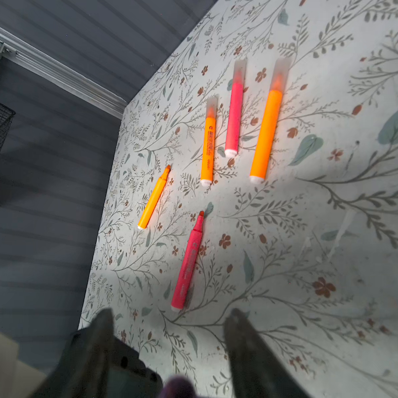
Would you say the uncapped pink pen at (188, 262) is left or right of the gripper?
From what I can see, right.
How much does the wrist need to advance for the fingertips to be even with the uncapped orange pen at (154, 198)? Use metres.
0.294 metres forward.
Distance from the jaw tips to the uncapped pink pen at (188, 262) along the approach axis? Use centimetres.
Looks like 15.5 centimetres.
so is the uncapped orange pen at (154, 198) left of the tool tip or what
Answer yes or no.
yes
